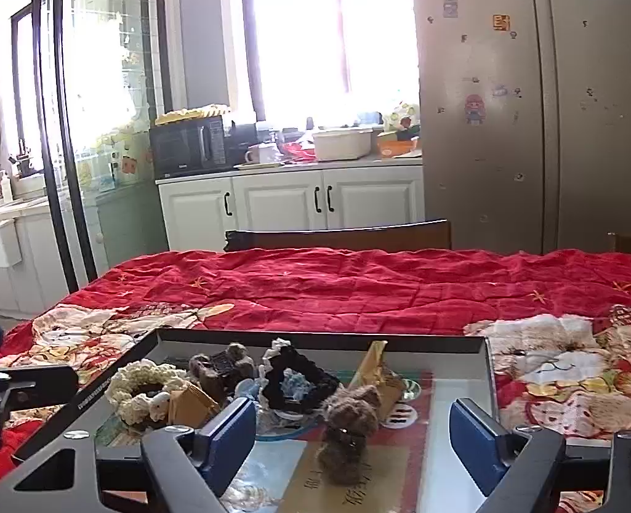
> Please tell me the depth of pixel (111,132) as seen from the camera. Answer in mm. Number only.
2175
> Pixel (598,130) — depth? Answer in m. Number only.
1.217
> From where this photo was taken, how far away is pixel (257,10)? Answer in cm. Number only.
234.8
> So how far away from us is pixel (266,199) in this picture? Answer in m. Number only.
2.094
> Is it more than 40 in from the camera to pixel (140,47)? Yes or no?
yes
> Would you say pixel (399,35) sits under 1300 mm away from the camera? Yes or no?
no
